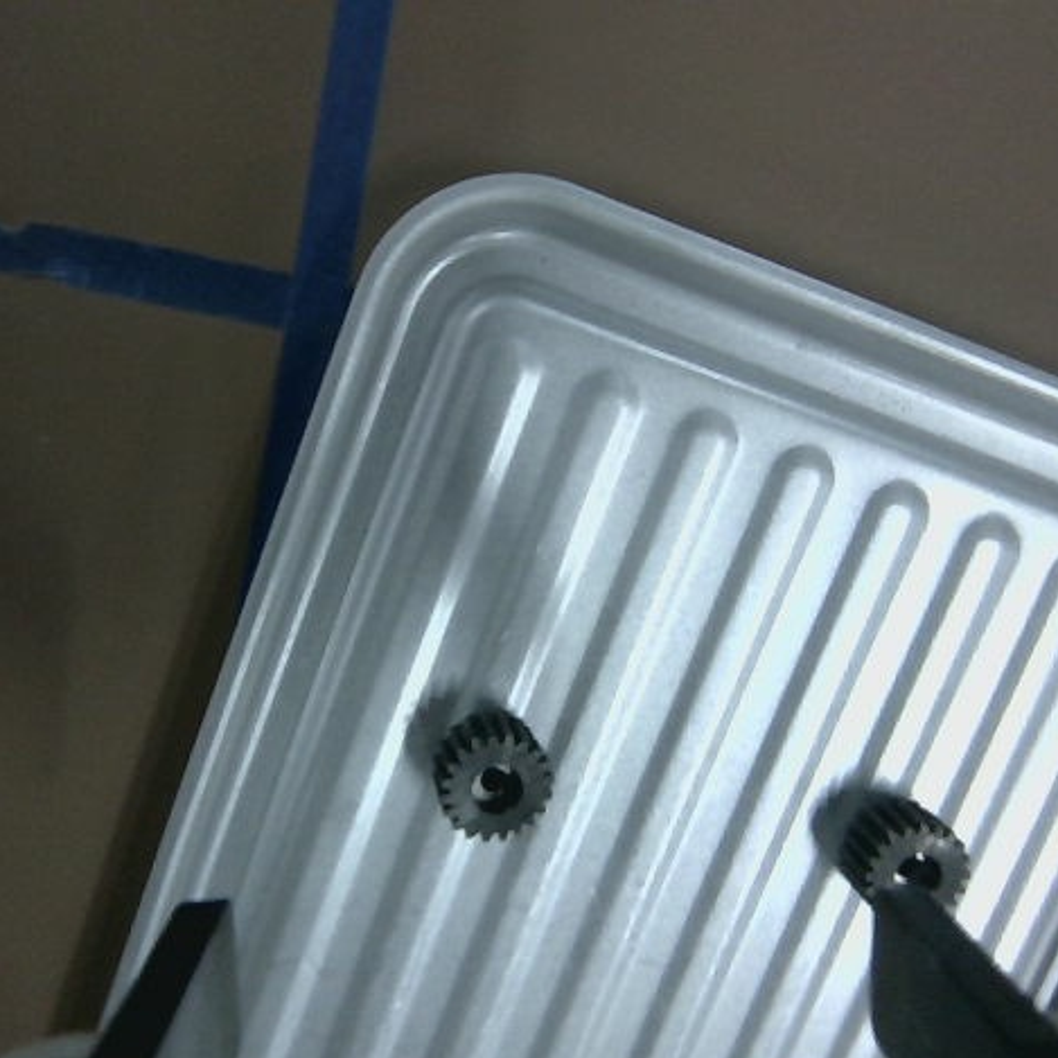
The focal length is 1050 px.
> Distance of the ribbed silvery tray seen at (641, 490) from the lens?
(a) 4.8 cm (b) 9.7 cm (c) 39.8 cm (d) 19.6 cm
d
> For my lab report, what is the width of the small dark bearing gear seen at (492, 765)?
2.1 cm
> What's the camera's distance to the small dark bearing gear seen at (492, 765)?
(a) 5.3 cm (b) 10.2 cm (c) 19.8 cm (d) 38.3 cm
c
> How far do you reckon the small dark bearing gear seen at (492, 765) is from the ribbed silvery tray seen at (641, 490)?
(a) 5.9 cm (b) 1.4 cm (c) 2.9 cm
a
